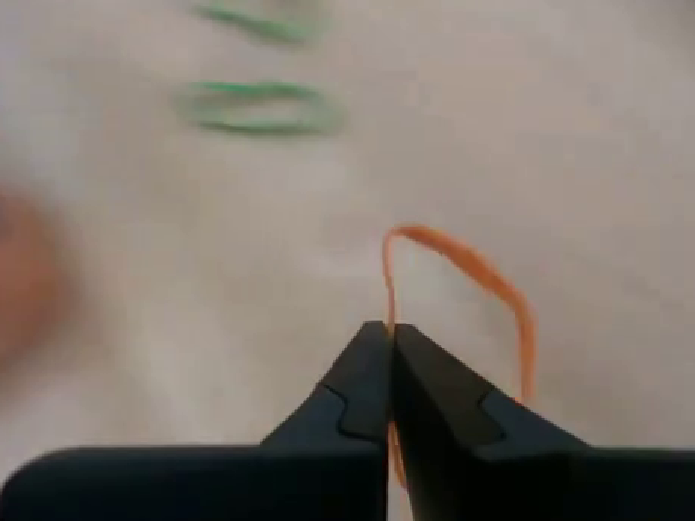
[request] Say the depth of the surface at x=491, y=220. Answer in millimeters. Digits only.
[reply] 205
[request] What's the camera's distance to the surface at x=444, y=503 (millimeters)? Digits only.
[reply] 72
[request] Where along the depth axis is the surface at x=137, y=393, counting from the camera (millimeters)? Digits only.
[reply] 233
